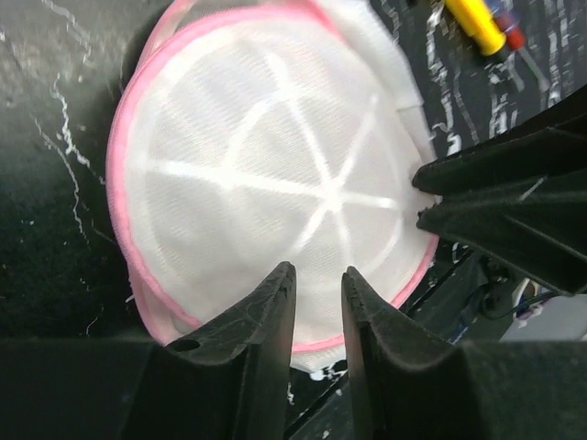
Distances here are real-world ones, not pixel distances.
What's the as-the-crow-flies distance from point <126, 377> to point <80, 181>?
It's about 15.0 centimeters.
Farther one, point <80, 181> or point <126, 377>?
I'd go with point <80, 181>.
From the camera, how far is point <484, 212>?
16.6 centimeters.
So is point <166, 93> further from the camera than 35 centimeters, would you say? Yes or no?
No.
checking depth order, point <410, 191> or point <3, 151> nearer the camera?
That's point <3, 151>.
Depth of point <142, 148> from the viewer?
Close to 14.1 centimeters.
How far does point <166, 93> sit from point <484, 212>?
Around 13.6 centimeters.
